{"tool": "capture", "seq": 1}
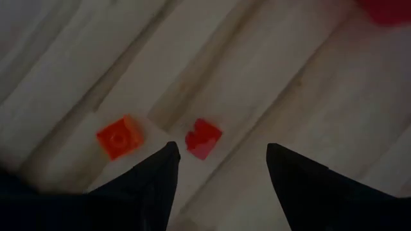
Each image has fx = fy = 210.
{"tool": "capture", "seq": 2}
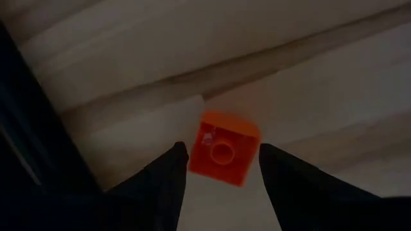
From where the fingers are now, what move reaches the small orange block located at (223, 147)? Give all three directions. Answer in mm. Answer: 2 mm left, 7 mm up and 5 mm back to reach the small orange block located at (223, 147).
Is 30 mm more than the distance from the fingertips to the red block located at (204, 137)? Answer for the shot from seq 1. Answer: No
